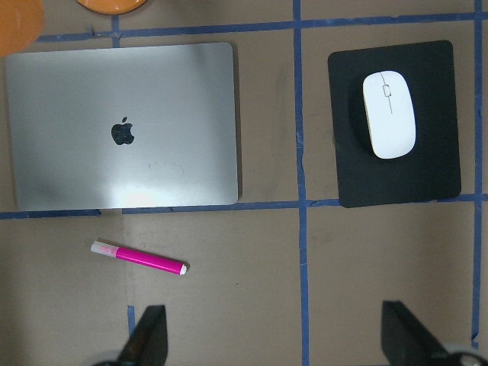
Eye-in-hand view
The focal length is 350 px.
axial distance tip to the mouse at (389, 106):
30.5 cm
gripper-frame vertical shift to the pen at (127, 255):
7.8 cm down
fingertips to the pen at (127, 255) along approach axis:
32.3 cm
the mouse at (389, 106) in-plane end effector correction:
16.9 cm right, 12.2 cm up
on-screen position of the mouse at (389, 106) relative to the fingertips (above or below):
above
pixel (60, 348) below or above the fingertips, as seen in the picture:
below
